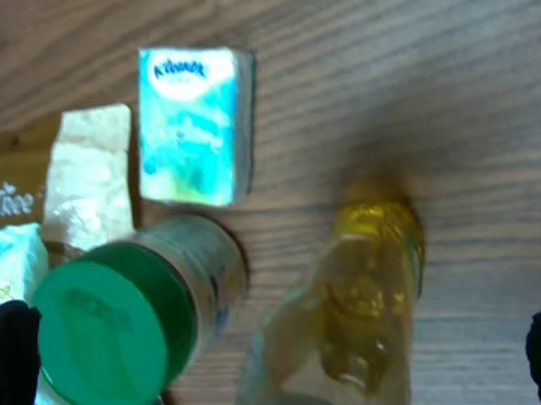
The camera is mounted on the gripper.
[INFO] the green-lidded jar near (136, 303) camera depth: 0.184 metres
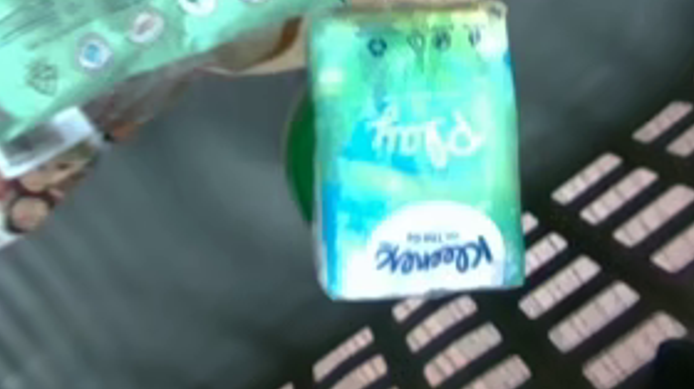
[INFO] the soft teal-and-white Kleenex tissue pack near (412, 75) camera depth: 0.202 metres
